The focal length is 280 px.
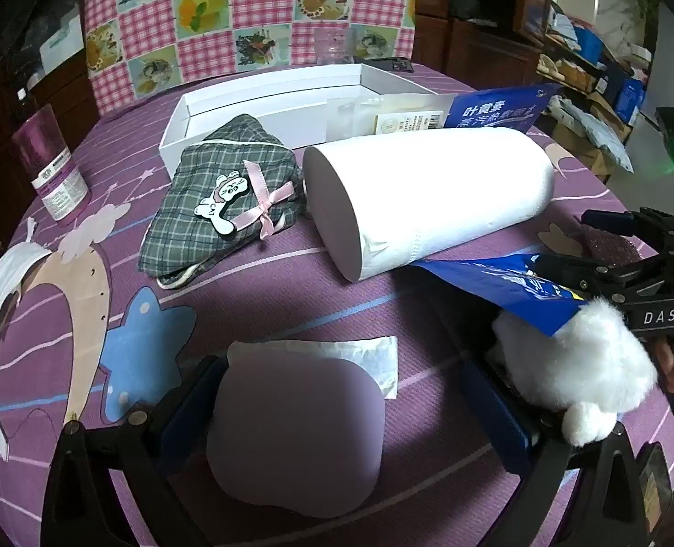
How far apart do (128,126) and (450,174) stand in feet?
1.80

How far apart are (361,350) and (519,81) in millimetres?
995

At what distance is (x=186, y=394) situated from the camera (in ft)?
0.25

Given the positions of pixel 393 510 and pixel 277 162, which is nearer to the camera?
pixel 393 510

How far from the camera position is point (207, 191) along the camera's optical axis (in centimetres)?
13.2

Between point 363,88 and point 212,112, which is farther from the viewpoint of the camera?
point 363,88

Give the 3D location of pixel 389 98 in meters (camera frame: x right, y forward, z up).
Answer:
(0.028, 0.129, 0.095)

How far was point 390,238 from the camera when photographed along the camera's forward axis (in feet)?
0.33

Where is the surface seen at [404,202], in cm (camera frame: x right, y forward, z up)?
(2.6, 10.2, 2.7)

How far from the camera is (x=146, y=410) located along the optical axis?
9.8 cm

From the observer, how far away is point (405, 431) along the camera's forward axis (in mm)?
97

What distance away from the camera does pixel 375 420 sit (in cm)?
9.0

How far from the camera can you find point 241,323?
5.02 inches

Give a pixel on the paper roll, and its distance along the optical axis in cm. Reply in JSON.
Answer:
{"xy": [429, 190], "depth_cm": 10.5}

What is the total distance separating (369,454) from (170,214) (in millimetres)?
142

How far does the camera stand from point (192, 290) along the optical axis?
139 mm

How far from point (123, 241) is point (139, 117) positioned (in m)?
0.42

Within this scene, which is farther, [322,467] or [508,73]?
[508,73]
